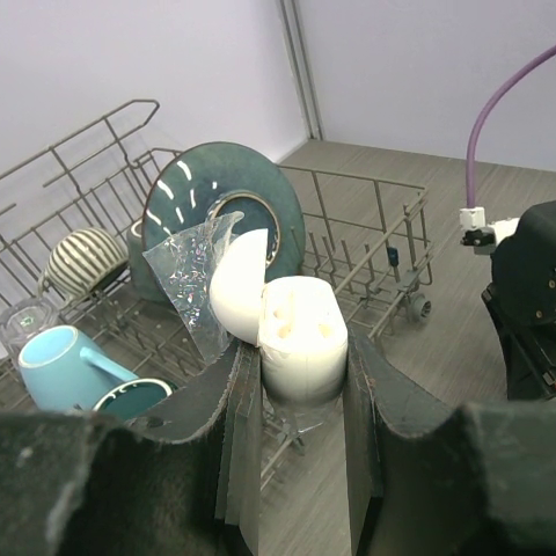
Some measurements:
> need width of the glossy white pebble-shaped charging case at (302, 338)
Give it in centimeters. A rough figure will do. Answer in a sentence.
The width of the glossy white pebble-shaped charging case at (302, 338) is 2 centimeters.
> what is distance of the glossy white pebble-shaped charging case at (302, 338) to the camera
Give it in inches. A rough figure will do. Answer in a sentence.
The estimated depth of the glossy white pebble-shaped charging case at (302, 338) from the camera is 5 inches.
